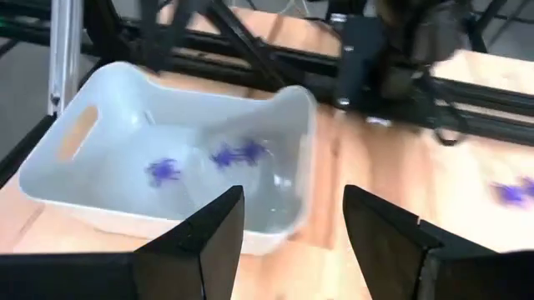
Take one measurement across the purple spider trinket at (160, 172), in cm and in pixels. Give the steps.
Physical size ≈ 2.5 cm
Edges: (151, 176), (175, 167)
Size in pixels = √((175 - 151)² + (176 - 167)²) = 26 px
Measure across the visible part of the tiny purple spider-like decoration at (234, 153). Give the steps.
Physical size ≈ 5.9 cm
Edges: (211, 156), (266, 150)
Size in pixels = √((266 - 211)² + (156 - 150)²) = 55 px
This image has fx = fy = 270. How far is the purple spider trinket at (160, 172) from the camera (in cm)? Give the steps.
Depth = focal length × physical size / size in pixels = 270 × 2.5 / 26 = 26.0 cm
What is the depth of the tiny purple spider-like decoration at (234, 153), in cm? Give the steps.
Depth = focal length × physical size / size in pixels = 270 × 5.9 / 55 = 29.0 cm
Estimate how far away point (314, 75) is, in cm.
34.7
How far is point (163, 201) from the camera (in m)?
0.258
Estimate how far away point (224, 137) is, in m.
0.297
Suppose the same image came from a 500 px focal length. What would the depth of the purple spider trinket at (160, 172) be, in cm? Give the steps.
Depth = focal length × physical size / size in pixels = 500 × 2.5 / 26 = 48.1 cm
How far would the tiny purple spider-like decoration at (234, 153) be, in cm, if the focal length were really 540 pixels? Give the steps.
Depth = focal length × physical size / size in pixels = 540 × 5.9 / 55 = 57.9 cm
